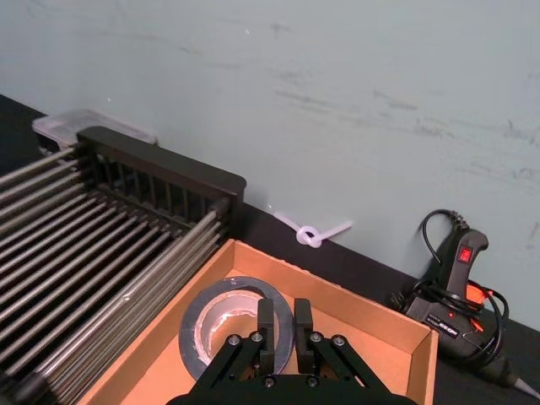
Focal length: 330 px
Q1. How much distance separates the camera from the spot at (330, 107)?
A1. ~0.321 meters

Q2. Find the depth of the spot at (100, 263).
A2. ~0.332 meters

Q3. Estimate depth: the spot at (441, 213).
A3. ~0.311 meters

Q4. Could you work out the distance between the spot at (293, 192) and the spot at (483, 218)?
A4. ~0.196 meters

Q5. distance from camera to the spot at (416, 148)?
A5. ~0.296 meters

Q6. dist the spot at (416, 148) to the spot at (441, 213)?
A6. ~0.068 meters

